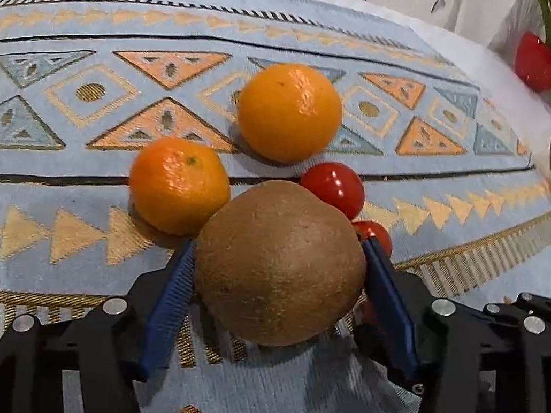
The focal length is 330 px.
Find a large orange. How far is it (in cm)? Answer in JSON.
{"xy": [289, 112], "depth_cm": 16.4}
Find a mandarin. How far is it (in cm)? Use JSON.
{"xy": [180, 185], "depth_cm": 12.5}
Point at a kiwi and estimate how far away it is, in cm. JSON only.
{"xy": [280, 262], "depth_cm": 9.3}
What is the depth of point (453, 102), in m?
0.32
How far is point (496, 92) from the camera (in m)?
0.46
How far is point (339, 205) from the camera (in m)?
0.15
